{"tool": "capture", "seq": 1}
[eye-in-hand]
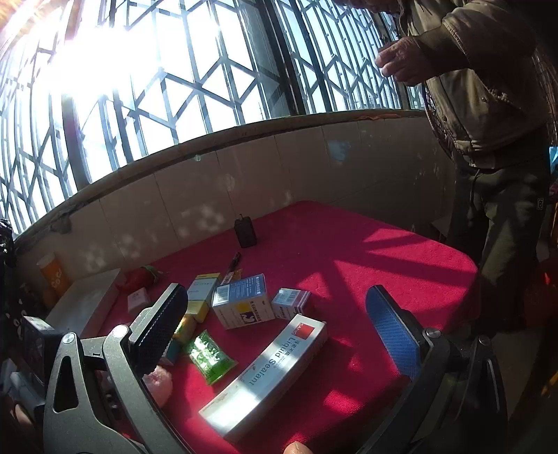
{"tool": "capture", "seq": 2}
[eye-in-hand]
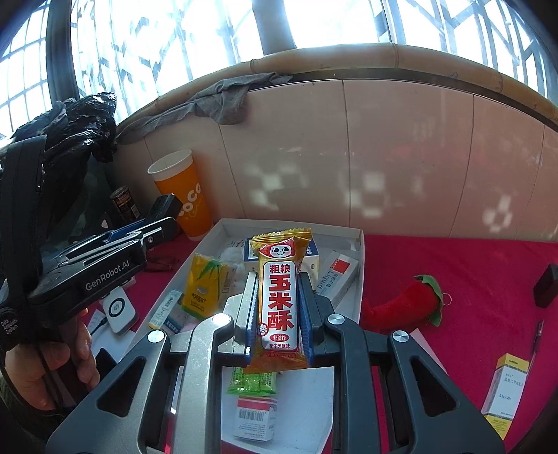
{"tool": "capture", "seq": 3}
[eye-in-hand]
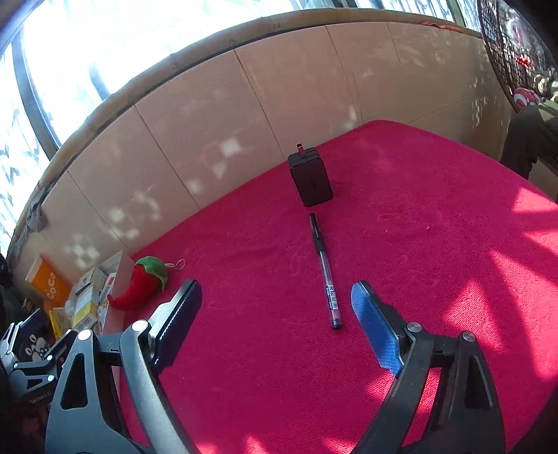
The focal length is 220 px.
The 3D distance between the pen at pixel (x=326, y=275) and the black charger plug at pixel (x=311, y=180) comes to 4.8 in.
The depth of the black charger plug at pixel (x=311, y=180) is 10.2 in.
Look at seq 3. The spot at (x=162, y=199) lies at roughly 14.8 in from the camera.
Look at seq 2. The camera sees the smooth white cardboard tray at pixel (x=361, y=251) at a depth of 10.8 in.
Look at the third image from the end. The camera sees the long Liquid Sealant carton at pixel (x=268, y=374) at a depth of 7.3 in.
